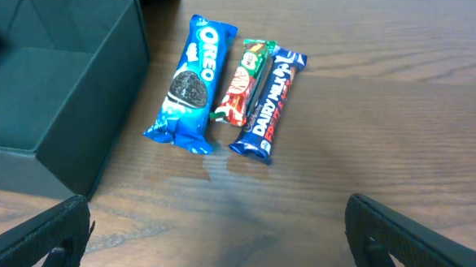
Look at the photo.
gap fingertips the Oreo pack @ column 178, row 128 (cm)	12.6
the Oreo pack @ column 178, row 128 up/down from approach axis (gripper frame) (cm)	down: 2.4
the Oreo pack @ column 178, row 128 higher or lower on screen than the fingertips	higher
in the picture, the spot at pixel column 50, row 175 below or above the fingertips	above
